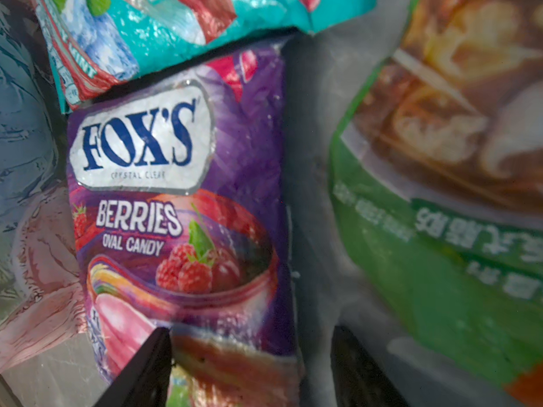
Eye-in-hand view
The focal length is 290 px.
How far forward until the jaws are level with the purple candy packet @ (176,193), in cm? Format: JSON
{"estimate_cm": 2.3}
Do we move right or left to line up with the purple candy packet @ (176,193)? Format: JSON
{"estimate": "left"}
